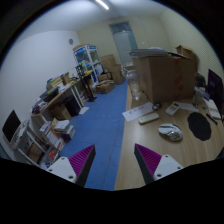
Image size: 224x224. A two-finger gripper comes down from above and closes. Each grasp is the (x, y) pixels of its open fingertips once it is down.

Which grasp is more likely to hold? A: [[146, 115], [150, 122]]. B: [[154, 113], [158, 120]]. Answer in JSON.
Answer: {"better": "A", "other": "off_balance"}

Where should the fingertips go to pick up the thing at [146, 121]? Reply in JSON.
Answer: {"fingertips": [[146, 114], [151, 123]]}

